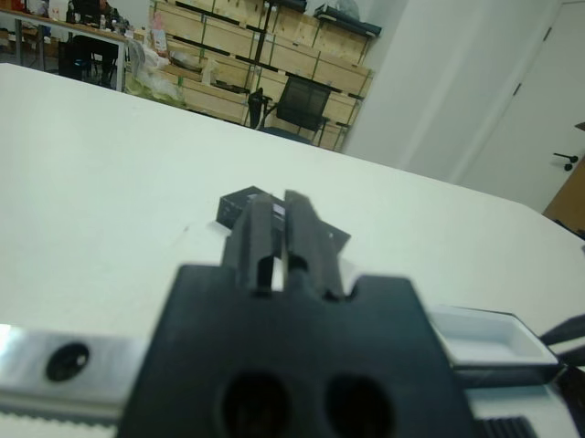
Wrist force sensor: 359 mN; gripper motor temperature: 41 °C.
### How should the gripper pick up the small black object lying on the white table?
Grip it gently across its narrow sides.

### please estimate depth for the surface at [524, 290]
(in feet) Tell me briefly.
Somewhere near 1.0 feet.

### In this image, which is closer: the surface at [169, 70] or the surface at [571, 373]? Answer in a sentence.
That's the surface at [571, 373].

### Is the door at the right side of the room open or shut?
It looks shut.

### I'm trying to tell which is farther from the camera, the surface at [166, 57] or the spot at pixel [237, 198]. Answer in a sentence.
The surface at [166, 57] is further away.

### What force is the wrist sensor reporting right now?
The wrist force sensor reports 359 mN.

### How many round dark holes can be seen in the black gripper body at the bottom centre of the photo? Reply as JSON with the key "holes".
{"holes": 2}

